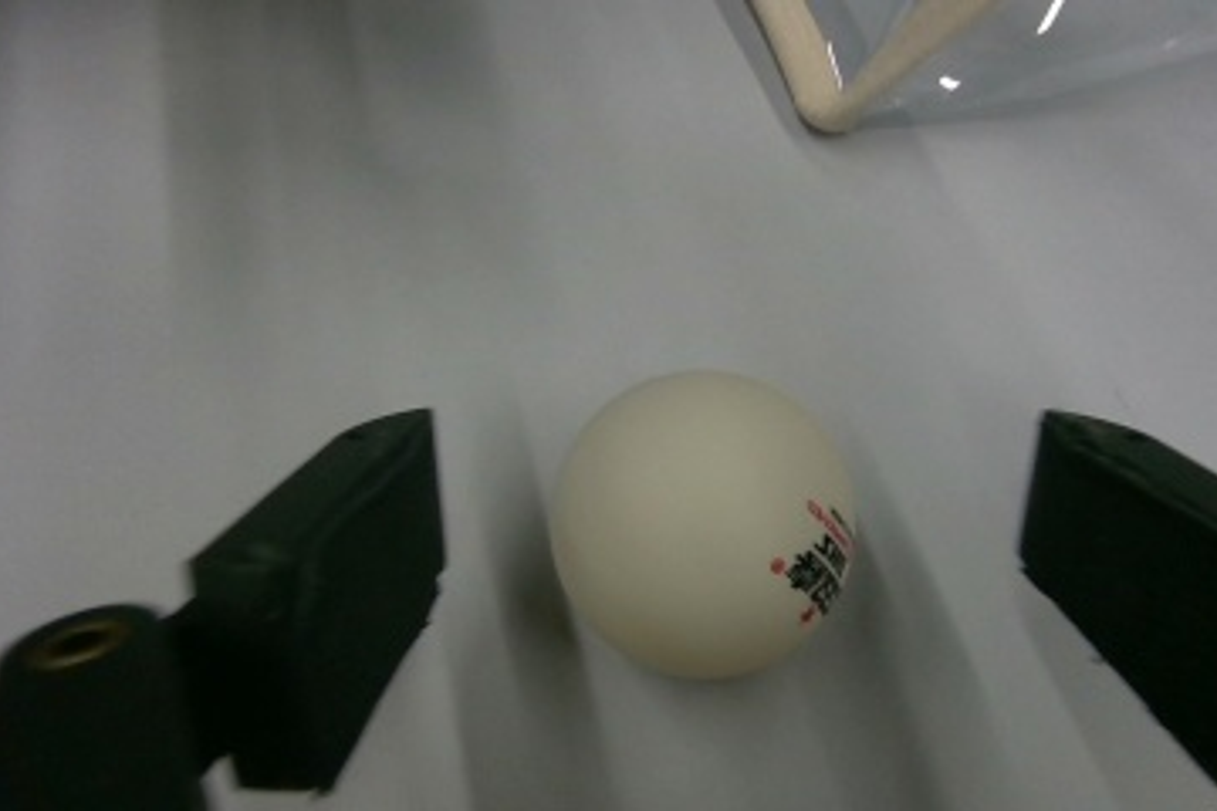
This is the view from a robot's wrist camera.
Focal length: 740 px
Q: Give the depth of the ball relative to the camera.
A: The camera is 8.2 cm from the ball.
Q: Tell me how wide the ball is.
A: Around 3.8 cm, I'd say.
